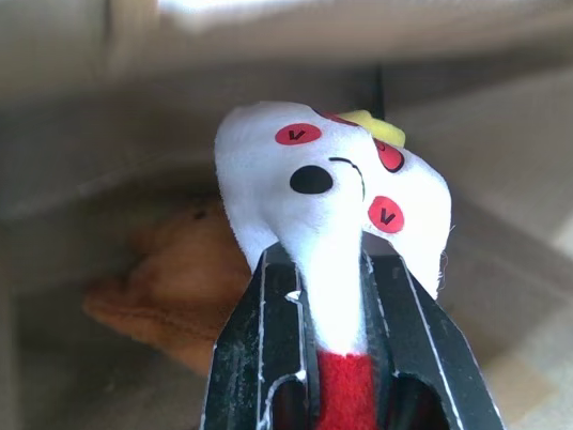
Distance of the spot at (214, 364) from the lens? Roughly is fine. Say it as you would aloud.
seven centimetres

How far is the spot at (321, 273) from me, looking through this camera? Roughly is fine. Say it as you would aloud.
eight centimetres

What's the 3D distance the spot at (313, 426) to the spot at (214, 364)? Roughly is fine. Say it as you would aloud.
two centimetres

I'd like the distance from the camera to the spot at (313, 426). Roughly is fine. Say it as you would aloud.
seven centimetres

Along the viewing direction, how far away is the spot at (381, 305)? Roughly is fine. Say it as you would aloud.
seven centimetres

